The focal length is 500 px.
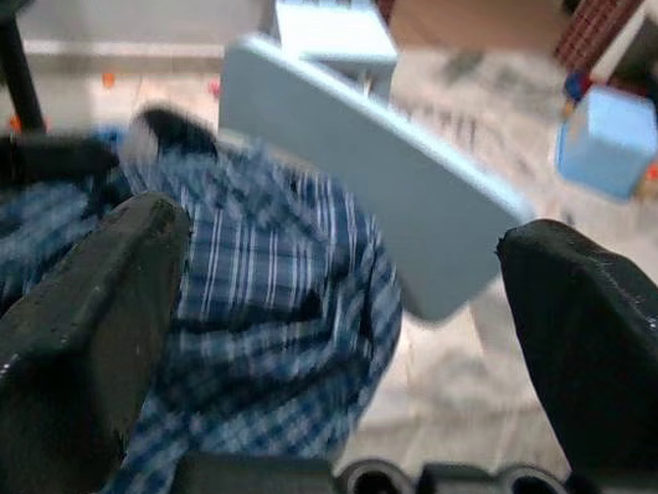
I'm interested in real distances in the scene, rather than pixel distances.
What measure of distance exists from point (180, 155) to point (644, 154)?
1.269m

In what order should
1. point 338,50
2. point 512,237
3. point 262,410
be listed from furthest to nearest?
point 338,50, point 262,410, point 512,237

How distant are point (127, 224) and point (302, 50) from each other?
109.9cm

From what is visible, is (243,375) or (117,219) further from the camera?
(243,375)

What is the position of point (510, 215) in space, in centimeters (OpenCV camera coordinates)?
(15.0, -2.6, 42.2)

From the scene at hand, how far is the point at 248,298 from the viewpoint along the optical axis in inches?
11.95

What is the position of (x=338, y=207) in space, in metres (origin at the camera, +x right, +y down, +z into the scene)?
(0.007, -0.030, 0.390)

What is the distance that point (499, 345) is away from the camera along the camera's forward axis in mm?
1035

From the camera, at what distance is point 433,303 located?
0.510 metres

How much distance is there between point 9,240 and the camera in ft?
0.944

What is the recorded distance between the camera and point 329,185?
1.312 ft

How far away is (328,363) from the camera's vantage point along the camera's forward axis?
0.322m

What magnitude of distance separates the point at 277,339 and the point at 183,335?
57mm

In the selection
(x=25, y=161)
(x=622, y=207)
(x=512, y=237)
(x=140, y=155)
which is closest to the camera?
(x=512, y=237)

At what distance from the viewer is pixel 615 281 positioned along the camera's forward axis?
0.073 meters

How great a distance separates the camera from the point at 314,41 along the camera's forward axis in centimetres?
112.0

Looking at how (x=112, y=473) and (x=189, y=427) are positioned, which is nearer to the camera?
(x=112, y=473)

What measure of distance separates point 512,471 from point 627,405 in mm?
23

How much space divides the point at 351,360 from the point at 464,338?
745 mm

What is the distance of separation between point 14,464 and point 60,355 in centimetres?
1.2

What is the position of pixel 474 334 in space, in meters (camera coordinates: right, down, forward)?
(0.294, 0.176, 1.038)

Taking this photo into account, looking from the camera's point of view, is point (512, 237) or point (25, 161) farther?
point (25, 161)

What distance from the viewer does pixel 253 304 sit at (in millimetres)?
304
